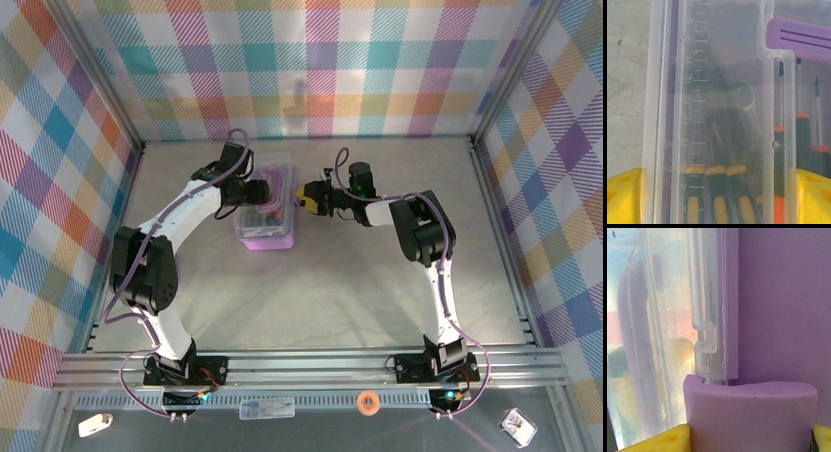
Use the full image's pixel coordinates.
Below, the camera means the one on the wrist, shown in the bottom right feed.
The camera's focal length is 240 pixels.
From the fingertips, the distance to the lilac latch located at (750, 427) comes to 1.0 centimeters.
